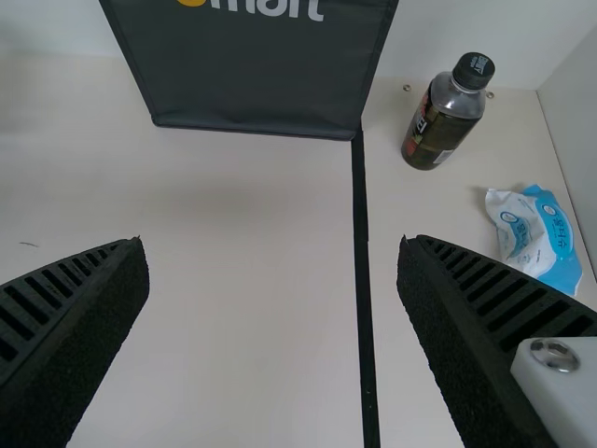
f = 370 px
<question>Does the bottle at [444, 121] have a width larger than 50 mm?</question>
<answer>yes</answer>
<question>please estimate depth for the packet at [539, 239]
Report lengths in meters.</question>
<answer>about 0.420 m</answer>
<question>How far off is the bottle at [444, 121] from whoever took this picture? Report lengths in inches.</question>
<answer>about 16.9 in</answer>
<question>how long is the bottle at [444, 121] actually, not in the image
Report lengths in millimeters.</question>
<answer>about 165 mm</answer>
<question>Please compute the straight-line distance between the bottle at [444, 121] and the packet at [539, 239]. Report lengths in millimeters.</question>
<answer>about 175 mm</answer>
